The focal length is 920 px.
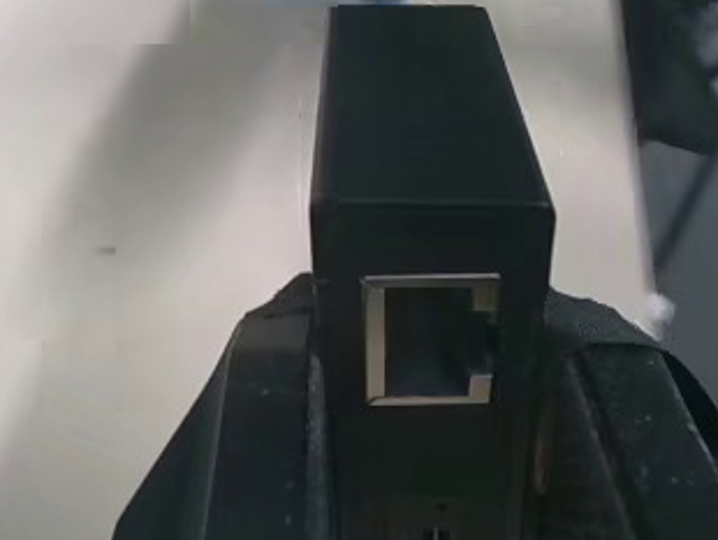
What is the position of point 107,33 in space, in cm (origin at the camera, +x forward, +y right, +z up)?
(28.1, -7.9, 7.4)

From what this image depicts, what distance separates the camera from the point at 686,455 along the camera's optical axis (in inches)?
2.60

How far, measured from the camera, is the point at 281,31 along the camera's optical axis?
0.32 metres

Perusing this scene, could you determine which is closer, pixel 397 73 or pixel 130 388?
pixel 397 73

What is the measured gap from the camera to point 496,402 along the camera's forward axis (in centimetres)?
8.0

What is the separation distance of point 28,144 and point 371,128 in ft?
0.58

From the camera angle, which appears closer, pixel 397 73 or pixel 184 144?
pixel 397 73

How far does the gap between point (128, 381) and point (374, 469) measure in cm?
12.7

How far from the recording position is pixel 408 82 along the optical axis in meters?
0.09

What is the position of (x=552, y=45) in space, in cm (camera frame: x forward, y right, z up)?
(41.9, 8.9, 10.4)

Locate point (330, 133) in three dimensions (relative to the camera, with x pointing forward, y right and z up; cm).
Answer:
(8.3, -0.3, 1.2)

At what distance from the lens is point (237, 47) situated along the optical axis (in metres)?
0.30

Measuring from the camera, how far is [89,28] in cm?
27.9

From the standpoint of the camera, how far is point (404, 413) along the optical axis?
8.1 cm

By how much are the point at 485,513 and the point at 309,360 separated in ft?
0.07

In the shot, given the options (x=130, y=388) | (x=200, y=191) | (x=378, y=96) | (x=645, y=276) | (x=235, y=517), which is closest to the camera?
(x=235, y=517)

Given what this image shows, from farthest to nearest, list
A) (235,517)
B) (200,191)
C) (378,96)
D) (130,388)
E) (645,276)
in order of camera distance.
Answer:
(645,276) > (200,191) > (130,388) > (378,96) > (235,517)

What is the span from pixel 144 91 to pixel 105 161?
36mm

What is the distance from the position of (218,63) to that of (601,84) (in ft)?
0.64

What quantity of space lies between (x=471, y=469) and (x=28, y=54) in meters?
0.22

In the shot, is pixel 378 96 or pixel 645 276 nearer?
pixel 378 96

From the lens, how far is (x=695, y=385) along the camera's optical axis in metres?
0.07

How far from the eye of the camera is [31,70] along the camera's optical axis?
254 mm
